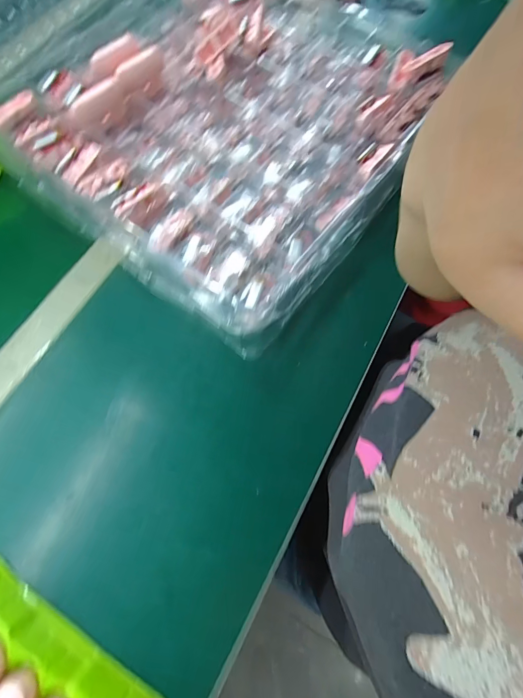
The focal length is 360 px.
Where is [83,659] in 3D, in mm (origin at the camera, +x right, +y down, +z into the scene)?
(-138, 241, 289)

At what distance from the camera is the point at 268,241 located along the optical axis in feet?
1.224

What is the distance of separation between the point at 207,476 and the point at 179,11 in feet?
2.064

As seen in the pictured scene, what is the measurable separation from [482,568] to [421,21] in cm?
73.9

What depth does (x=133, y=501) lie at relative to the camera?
32.4cm

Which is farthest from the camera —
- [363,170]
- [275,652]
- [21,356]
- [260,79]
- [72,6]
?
[275,652]

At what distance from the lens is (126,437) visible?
34.7cm

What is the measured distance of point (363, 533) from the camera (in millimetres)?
224

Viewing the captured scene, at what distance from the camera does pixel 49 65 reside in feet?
1.504

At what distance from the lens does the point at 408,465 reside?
216 millimetres

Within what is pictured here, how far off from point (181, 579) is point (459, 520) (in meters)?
0.237

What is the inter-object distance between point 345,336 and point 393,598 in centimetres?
24.5

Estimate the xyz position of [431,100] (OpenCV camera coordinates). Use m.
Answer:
(0.210, -0.309, 0.446)

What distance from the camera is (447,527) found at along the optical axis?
0.589 feet

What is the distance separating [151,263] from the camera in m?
0.367

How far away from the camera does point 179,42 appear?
488 millimetres

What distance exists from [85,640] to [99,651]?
14mm

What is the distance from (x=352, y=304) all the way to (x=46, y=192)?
1.223 feet

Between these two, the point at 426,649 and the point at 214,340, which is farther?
the point at 214,340

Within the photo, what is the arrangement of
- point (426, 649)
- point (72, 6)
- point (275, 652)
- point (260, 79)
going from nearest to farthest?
point (426, 649), point (260, 79), point (72, 6), point (275, 652)

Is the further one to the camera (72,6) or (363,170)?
(72,6)

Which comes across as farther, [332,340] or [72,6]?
[72,6]

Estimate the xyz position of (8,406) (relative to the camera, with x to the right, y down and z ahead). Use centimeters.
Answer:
(-24.4, 5.5, 35.1)
